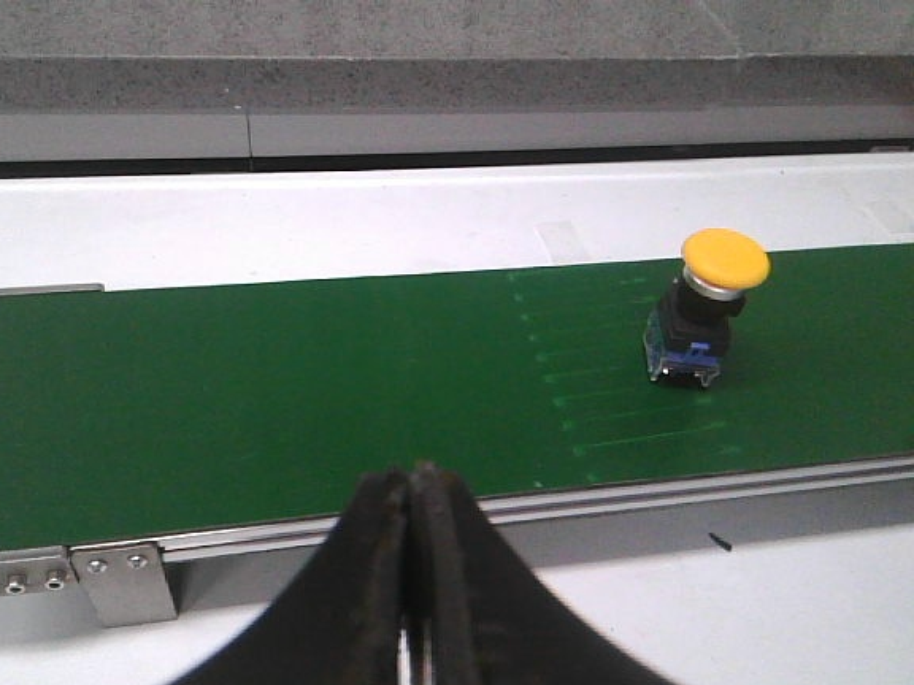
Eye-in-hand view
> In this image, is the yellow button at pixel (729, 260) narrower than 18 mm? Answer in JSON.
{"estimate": false}
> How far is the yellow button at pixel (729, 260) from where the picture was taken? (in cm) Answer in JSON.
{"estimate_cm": 34.6}
